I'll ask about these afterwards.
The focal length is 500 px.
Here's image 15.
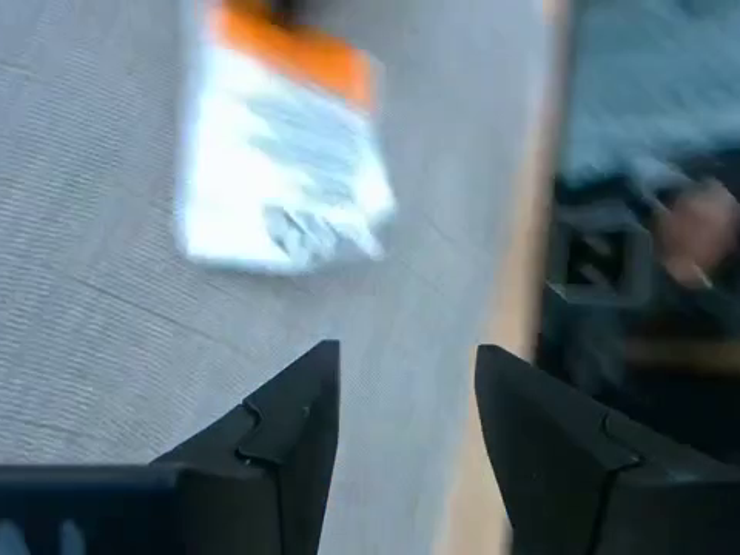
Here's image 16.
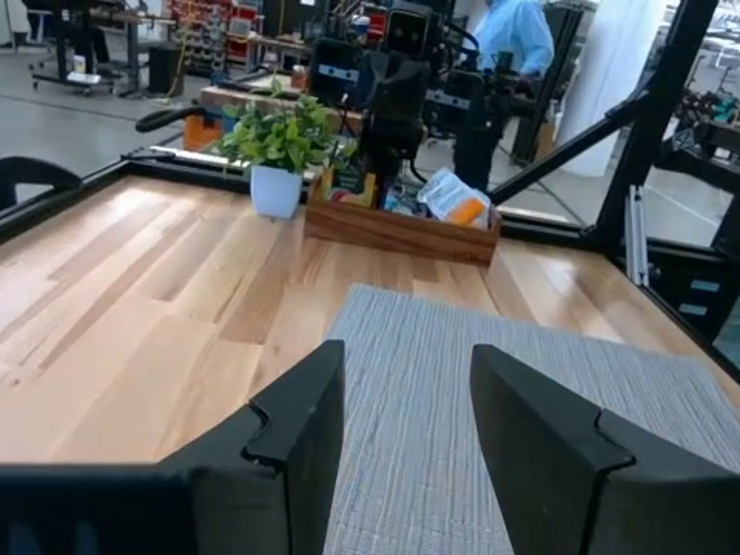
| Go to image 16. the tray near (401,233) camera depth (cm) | 62.5 |
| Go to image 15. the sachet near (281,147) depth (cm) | 15.2 |
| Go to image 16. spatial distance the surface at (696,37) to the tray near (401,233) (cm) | 45.2 |
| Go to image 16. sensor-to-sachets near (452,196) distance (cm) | 65.0 |
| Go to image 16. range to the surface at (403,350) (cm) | 43.3 |
